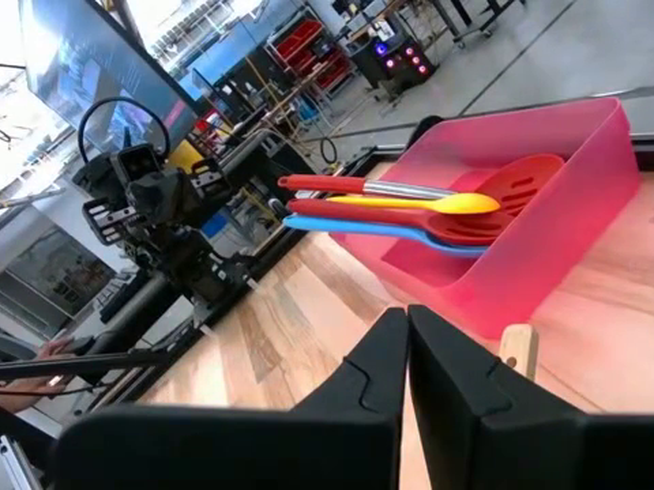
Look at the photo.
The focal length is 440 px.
Please tell me the depth of the spot at (x=466, y=21) as seen from the camera. Answer in a sentence.
The distance from the camera to the spot at (x=466, y=21) comes out to 15.2 feet.
Guess how far the spot at (x=68, y=279) is from the lens. Answer in a sentence.
The distance from the camera to the spot at (x=68, y=279) comes out to 15.9 feet.
Which of these two is further from the camera: the spot at (x=354, y=180), the spot at (x=195, y=60)? Answer in a sentence.
Between the spot at (x=195, y=60) and the spot at (x=354, y=180), the one that lies farther from the camera is the spot at (x=195, y=60).
